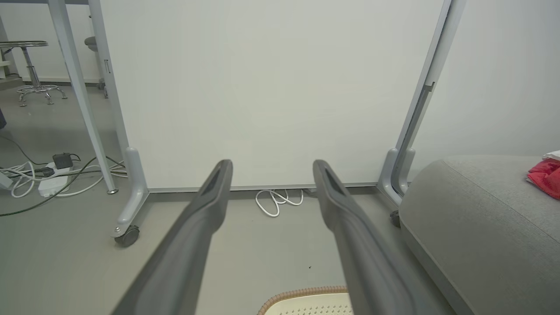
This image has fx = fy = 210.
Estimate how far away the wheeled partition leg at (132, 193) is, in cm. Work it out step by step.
Actual size ≈ 28.0 cm
Edges: (124, 245), (139, 155)
Size in pixels = sqrt((139 - 124)^2 + (245 - 155)^2) = 91 px
Distance from the camera = focal length * actual size / size in pixels = 210 * 28.0 / 91 = 64.6 cm
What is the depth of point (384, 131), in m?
0.79
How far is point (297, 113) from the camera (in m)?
0.71
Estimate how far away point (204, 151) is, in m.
0.73
